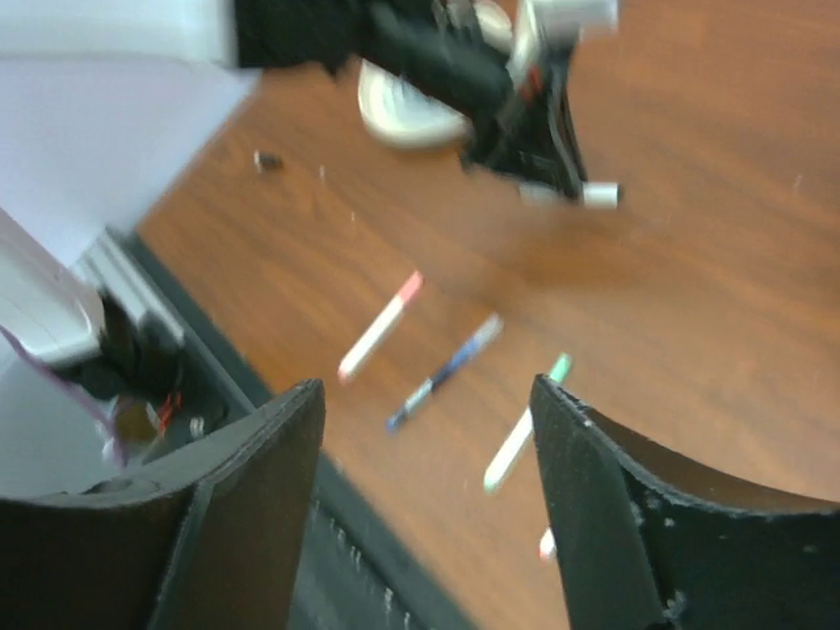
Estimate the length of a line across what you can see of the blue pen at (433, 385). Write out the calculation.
Physical size ~ 14.2 cm
Edges: (390, 429), (500, 319)
Apparent size = sqrt((500 - 390)**2 + (429 - 319)**2) = 156 px
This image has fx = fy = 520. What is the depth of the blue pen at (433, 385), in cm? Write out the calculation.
Distance = focal length * physical size / apparent size = 520 * 14.2 / 156 = 47.3 cm
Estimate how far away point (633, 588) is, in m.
0.075
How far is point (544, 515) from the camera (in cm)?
40.1
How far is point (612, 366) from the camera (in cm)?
41.8
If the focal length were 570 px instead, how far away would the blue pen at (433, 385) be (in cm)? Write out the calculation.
Distance = focal length * physical size / apparent size = 570 * 14.2 / 156 = 51.9 cm
